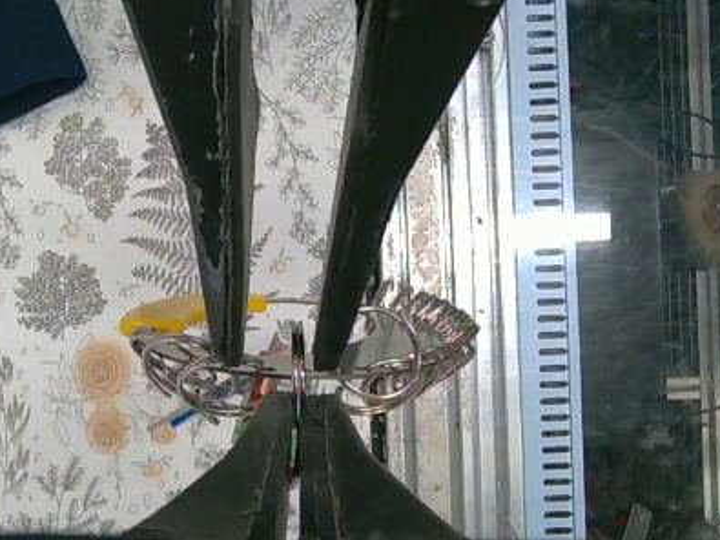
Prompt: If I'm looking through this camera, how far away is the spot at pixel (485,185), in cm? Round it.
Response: approx. 48 cm

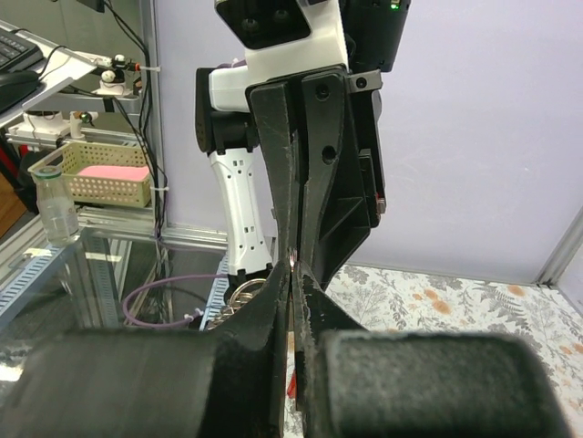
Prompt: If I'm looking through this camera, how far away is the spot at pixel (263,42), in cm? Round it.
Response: approx. 19 cm

